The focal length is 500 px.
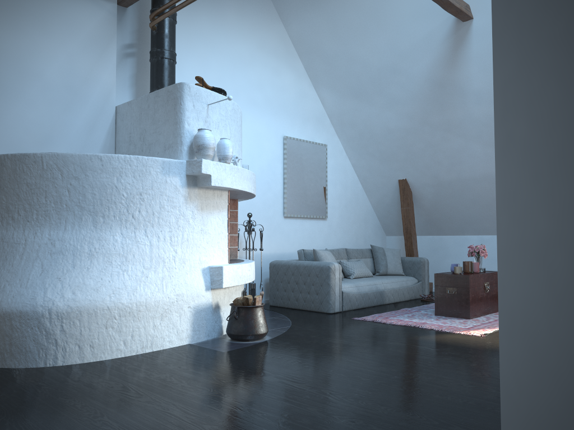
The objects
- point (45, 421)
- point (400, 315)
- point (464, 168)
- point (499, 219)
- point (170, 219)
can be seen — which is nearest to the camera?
point (499, 219)

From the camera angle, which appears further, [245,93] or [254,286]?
[245,93]

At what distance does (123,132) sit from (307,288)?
2820mm

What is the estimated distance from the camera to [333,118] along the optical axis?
8.04 meters

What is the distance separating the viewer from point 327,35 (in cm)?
709

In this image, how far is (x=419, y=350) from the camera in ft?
13.0

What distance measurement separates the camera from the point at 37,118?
4675 mm

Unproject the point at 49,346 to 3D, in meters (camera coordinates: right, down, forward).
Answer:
(-1.68, 0.93, 3.51)

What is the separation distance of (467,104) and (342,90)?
6.16 ft

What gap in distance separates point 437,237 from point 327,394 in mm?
6087

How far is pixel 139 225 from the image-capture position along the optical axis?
4.11 metres

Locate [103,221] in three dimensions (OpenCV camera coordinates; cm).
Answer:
(-147, 5, 400)

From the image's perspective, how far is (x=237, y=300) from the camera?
445 centimetres

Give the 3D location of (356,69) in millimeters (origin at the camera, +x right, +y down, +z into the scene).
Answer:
(1009, -2112, 7191)

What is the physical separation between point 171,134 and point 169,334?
5.80ft

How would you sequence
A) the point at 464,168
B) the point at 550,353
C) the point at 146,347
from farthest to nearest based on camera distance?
the point at 464,168 → the point at 146,347 → the point at 550,353

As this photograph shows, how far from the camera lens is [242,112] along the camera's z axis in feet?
22.2

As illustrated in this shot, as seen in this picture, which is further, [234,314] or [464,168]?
[464,168]

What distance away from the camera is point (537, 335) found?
77cm

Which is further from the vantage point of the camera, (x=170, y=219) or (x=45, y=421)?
(x=170, y=219)

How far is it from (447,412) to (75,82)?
445 cm

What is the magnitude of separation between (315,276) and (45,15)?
400cm

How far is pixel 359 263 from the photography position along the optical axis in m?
7.14
